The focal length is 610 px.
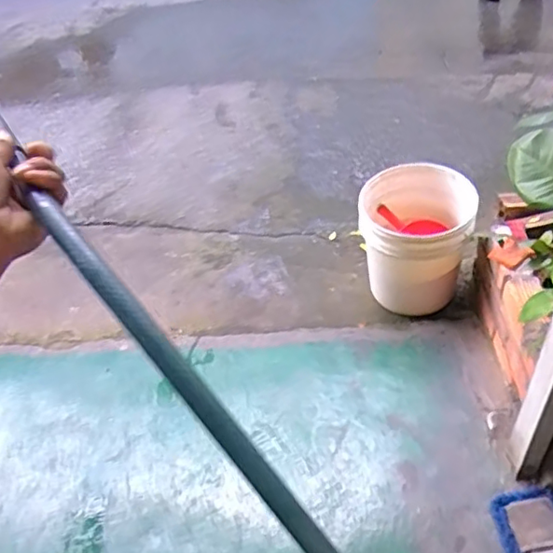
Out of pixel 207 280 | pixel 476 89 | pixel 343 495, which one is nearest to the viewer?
pixel 343 495

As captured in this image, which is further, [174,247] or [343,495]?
[174,247]

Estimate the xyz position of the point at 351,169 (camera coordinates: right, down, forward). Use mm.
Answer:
(288, -413, 2347)

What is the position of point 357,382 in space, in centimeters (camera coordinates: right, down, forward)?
(21.0, 27.6, 157.4)

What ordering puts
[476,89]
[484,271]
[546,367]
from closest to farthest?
[546,367], [484,271], [476,89]

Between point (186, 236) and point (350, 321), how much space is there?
2.257ft

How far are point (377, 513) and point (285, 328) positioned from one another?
0.666 metres

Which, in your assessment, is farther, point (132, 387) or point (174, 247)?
point (174, 247)

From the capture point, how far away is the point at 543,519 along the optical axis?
1230 millimetres

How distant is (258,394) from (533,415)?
29.20 inches

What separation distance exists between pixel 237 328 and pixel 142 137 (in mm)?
1104

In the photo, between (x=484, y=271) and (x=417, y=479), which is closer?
(x=417, y=479)

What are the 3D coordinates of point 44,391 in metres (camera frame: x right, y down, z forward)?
(-0.650, 0.321, 1.701)

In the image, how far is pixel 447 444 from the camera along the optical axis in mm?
1428

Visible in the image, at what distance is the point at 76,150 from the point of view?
2.635 meters

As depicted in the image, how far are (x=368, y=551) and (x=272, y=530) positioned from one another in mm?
212

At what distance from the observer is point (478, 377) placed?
1548mm

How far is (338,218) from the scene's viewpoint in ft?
7.018

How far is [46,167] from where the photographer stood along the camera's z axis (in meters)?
0.424

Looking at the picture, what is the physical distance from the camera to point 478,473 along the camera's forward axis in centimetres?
134.9

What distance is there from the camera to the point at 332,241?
207.7cm

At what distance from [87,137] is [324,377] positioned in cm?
166.5

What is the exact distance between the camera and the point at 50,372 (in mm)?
1768
